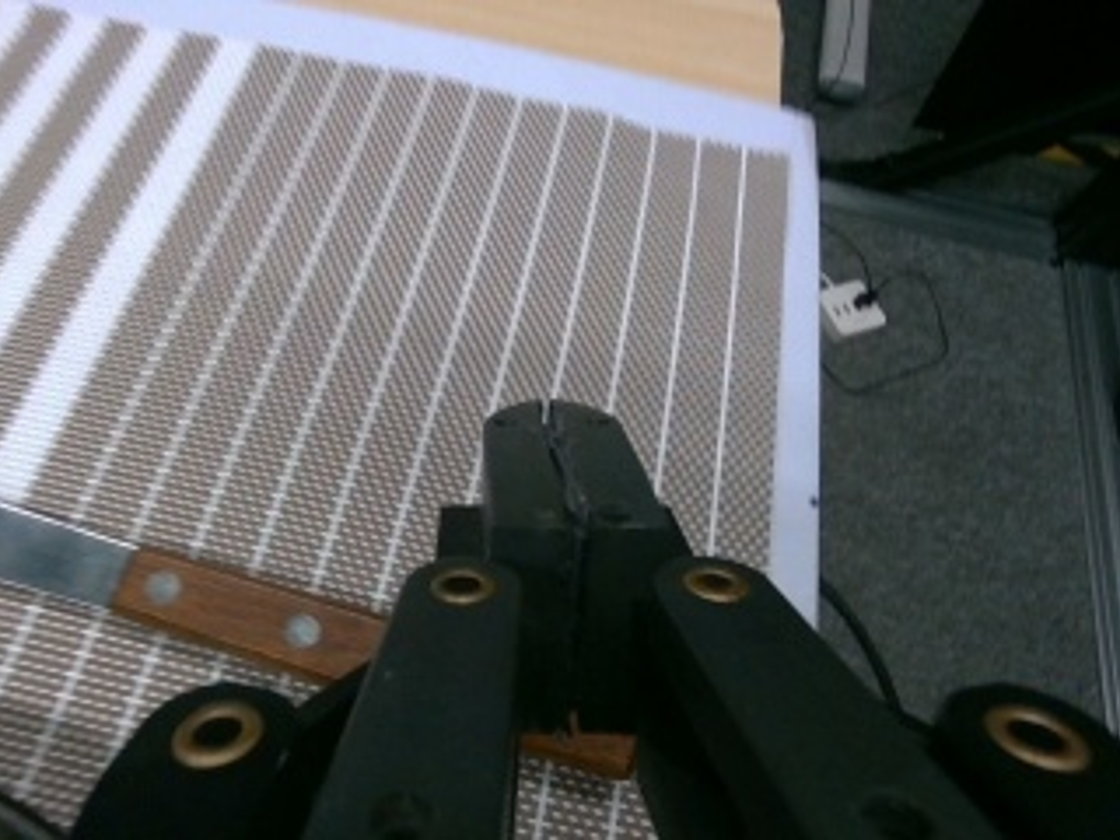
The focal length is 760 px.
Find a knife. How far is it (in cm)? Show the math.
Position in the image: (267, 621)
Edge pixels: (46, 589), (65, 525)
Apparent size = √((65 - 46)² + (589 - 525)²) = 67 px
Real size ≈ 1.3 cm
Distance from the camera = focal length × real size / apparent size = 760 × 1.3 / 67 = 14.7 cm
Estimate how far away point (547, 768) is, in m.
0.13
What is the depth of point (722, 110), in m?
0.21
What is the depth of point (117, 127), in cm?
20.0
